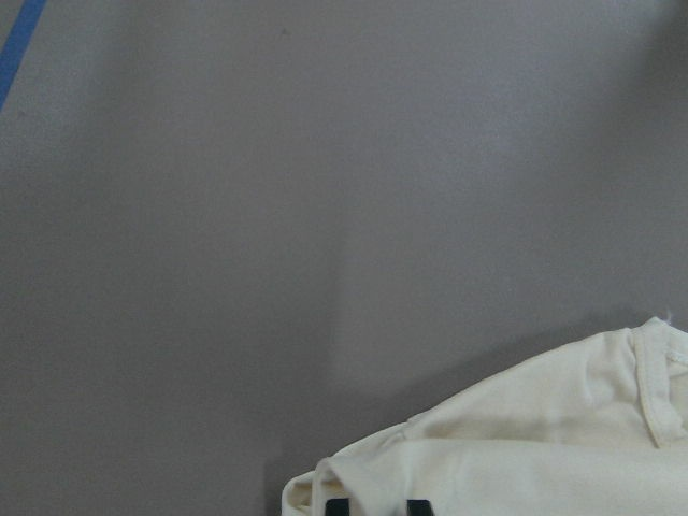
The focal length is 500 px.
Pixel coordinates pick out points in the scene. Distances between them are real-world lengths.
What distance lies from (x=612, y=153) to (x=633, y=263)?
0.203 ft

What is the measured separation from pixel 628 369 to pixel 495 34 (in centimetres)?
18.8

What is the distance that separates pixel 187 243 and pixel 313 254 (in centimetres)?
5.5

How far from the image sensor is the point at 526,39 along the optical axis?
28.1 cm

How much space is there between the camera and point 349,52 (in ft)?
0.853

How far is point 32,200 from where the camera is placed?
0.213 m

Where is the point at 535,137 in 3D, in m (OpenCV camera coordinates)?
(0.100, -0.065, 0.263)

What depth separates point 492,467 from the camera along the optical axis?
0.635 ft

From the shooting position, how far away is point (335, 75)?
255 millimetres

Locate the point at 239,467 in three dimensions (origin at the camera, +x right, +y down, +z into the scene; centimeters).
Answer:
(-4.1, 8.1, 19.6)

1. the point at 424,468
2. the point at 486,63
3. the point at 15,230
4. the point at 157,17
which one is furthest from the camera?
the point at 486,63

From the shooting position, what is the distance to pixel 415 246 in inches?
9.22

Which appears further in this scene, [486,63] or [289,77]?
[486,63]

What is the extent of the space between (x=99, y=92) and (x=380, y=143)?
0.439 feet

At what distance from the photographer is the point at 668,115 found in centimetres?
28.1

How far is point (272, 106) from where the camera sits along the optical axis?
0.244 m

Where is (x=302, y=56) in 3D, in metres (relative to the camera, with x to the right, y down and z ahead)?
(-0.021, -0.104, 0.255)

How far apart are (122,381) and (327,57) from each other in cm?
18.1

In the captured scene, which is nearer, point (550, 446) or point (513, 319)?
point (550, 446)

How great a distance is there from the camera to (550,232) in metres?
0.248

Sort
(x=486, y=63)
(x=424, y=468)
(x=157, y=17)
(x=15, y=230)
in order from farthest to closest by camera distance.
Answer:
(x=486, y=63)
(x=157, y=17)
(x=15, y=230)
(x=424, y=468)

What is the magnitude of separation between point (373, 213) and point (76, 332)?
13.6 cm

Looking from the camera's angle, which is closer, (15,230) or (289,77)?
(15,230)
